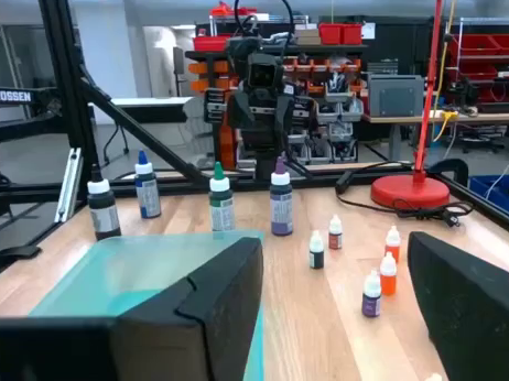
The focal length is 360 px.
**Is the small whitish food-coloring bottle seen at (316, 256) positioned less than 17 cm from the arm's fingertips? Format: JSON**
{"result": false}

